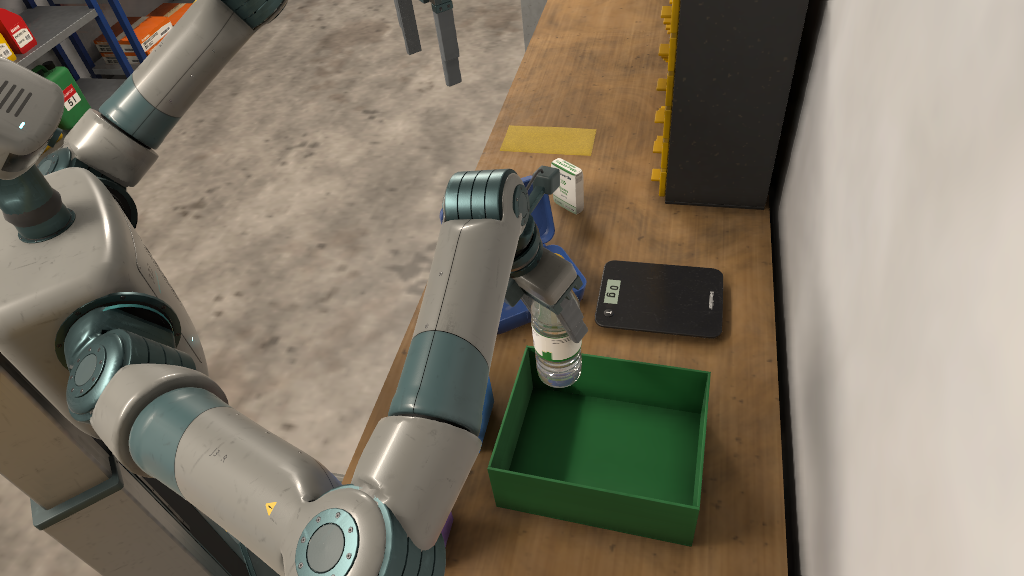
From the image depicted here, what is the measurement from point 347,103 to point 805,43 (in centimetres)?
280.3

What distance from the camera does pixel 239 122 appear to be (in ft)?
11.819

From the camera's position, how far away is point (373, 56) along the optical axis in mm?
3982

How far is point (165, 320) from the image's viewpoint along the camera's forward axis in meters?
0.876

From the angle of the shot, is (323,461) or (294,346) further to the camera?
(294,346)

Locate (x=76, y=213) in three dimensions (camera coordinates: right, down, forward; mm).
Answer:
(-568, -97, 890)

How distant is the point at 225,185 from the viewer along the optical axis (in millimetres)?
3207

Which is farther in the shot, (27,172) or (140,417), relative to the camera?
(27,172)

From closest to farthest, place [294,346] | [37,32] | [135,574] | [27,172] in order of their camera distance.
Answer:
[27,172] → [135,574] → [294,346] → [37,32]

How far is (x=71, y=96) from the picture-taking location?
3.401 m

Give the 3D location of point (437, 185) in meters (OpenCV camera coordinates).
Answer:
(-0.332, -0.457, 3.044)

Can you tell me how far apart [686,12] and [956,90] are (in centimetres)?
68.4

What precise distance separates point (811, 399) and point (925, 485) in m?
0.430

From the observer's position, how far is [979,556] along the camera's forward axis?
0.433m

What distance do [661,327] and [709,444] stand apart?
0.228 metres

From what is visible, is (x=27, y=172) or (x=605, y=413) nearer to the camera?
(x=27, y=172)

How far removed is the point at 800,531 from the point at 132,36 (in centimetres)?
405.4

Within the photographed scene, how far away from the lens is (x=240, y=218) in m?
3.017

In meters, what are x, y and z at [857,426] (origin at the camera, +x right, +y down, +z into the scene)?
(0.364, 0.146, 0.720)

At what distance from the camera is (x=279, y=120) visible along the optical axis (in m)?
3.576

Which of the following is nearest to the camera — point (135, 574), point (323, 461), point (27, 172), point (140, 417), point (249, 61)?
point (140, 417)

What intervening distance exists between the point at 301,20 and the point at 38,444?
407.3 cm

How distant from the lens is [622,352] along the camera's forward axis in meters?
1.180
